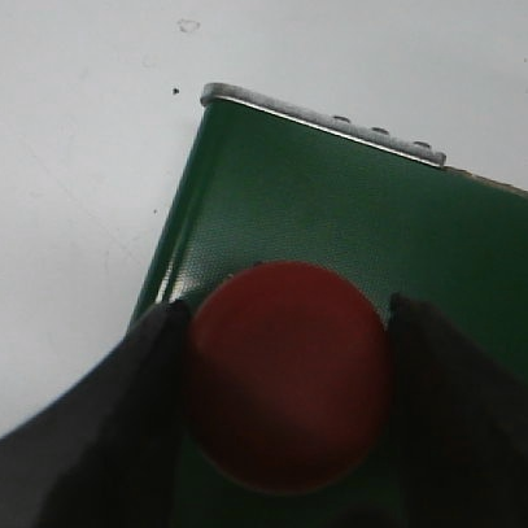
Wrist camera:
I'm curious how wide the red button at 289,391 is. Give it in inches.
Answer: 1.3 inches
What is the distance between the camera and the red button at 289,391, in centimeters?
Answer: 10.2 centimeters
